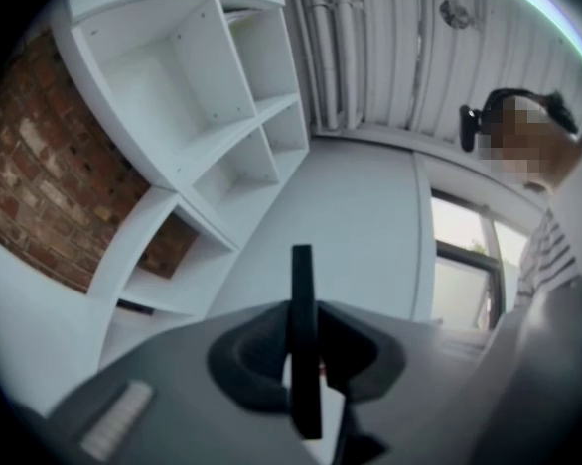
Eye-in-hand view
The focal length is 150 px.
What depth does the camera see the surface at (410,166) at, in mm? About 1018 mm.
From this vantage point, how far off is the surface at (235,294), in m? About 0.76 m.
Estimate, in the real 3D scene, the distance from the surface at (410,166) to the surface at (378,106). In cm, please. About 72 cm.
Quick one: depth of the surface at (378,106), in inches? About 43 in.
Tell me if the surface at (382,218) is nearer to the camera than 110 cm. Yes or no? Yes.
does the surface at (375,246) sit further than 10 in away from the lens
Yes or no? Yes.
